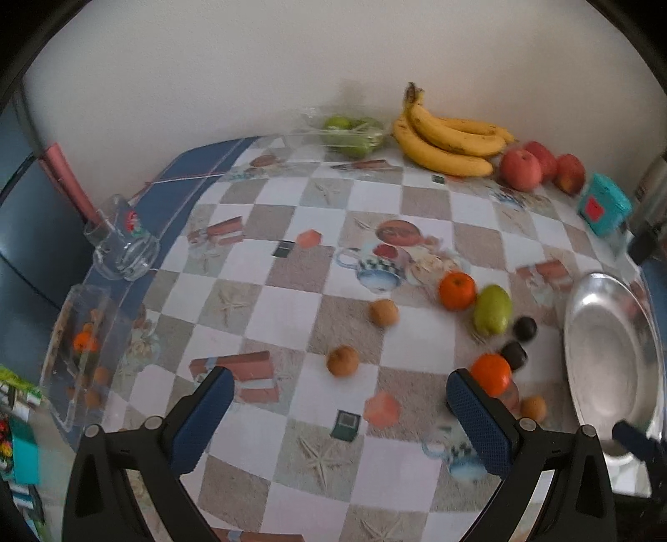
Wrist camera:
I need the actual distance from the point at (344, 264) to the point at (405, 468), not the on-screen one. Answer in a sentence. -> The distance from the point at (344, 264) to the point at (405, 468) is 20.6 centimeters.
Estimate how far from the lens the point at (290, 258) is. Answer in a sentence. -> The distance between the lens and the point at (290, 258) is 28.4 centimeters.
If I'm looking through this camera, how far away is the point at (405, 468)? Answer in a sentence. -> Looking through the camera, the point at (405, 468) is about 16.4 centimeters away.
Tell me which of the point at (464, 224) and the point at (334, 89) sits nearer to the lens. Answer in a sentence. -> In this photo, of the point at (464, 224) and the point at (334, 89), the one closer to the camera is the point at (464, 224).
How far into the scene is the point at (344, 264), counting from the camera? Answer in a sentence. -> The point at (344, 264) sits 27.2 centimeters from the camera.
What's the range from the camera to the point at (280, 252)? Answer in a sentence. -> In camera coordinates, the point at (280, 252) has a depth of 28.9 centimeters.
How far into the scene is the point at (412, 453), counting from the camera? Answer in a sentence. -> The depth of the point at (412, 453) is 17.0 centimeters.
